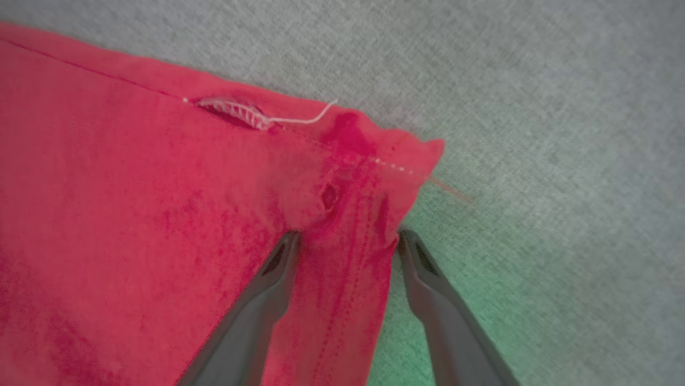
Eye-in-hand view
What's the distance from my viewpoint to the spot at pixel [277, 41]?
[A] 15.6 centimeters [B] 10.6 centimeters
B

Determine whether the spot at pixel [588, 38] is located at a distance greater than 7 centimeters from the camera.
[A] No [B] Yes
B

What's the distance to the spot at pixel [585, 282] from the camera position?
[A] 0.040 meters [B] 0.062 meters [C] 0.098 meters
C

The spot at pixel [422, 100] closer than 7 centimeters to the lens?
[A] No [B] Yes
A

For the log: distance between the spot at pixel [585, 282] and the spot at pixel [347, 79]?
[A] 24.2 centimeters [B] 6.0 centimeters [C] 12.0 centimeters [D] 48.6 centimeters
C

